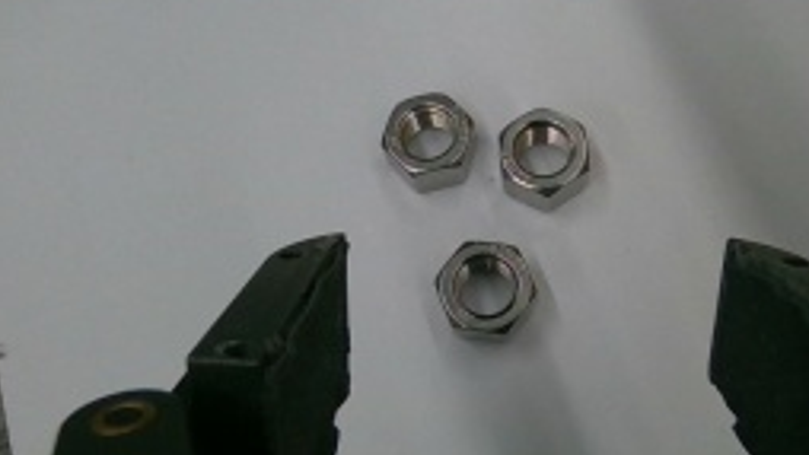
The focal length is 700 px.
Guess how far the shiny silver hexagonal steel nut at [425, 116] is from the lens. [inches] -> Looks like 6.9 inches.
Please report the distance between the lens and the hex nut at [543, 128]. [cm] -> It's 17.2 centimeters away.
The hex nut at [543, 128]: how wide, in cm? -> 2.1 centimeters wide.
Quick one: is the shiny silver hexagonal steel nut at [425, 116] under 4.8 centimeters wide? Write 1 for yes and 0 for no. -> 1
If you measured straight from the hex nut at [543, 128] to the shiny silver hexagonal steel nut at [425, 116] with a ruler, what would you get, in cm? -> 3.0 centimeters or so.
